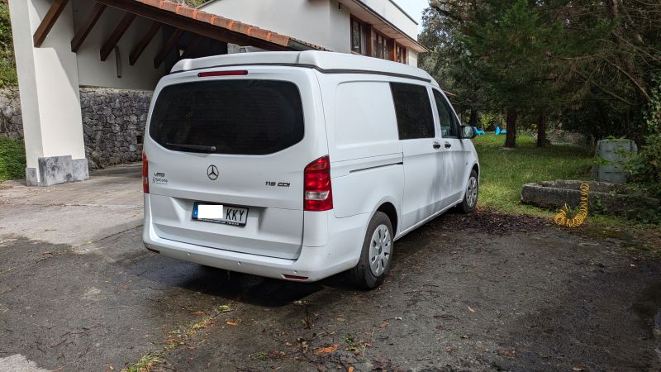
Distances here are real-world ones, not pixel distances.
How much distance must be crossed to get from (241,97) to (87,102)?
13257 mm

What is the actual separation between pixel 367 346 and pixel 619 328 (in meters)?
1.90

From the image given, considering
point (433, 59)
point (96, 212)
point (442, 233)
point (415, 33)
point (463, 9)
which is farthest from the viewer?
point (433, 59)

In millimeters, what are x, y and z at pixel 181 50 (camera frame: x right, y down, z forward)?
(-4730, -4285, 15555)

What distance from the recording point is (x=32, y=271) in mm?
5027

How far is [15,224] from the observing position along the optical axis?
7.12m

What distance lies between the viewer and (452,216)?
7.23m

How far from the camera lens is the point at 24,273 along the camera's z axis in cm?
498

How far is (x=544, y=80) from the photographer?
433 inches

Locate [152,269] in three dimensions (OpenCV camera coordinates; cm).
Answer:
(-183, 85, 504)

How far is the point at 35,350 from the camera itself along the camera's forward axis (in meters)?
3.37

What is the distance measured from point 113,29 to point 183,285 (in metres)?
10.4

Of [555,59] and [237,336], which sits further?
[555,59]

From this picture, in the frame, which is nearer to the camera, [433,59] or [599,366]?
[599,366]

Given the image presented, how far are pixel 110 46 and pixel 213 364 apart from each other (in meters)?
11.3

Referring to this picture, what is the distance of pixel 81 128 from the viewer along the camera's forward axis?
37.4 ft

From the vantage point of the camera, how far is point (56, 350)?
132 inches

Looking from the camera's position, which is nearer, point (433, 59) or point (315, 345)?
point (315, 345)

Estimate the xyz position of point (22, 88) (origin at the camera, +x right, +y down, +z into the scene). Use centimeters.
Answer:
(-657, -207, 1046)

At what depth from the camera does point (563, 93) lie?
11.3m

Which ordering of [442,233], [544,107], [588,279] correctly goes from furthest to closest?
[544,107], [442,233], [588,279]

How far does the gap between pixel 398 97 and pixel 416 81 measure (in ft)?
2.40

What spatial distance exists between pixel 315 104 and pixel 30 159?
9529 mm
